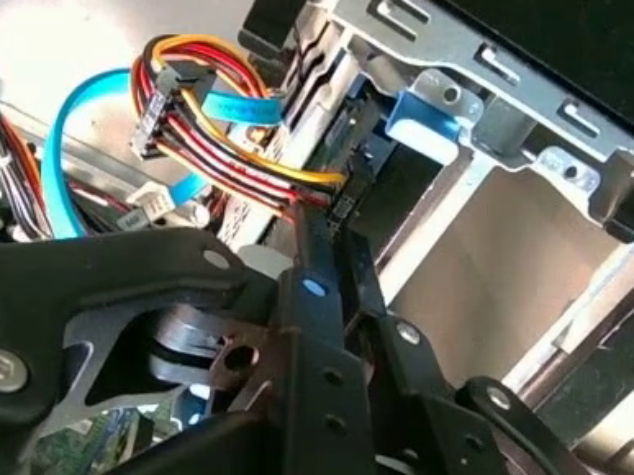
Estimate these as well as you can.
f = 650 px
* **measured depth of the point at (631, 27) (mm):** 129
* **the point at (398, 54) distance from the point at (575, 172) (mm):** 54
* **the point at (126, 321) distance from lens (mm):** 95
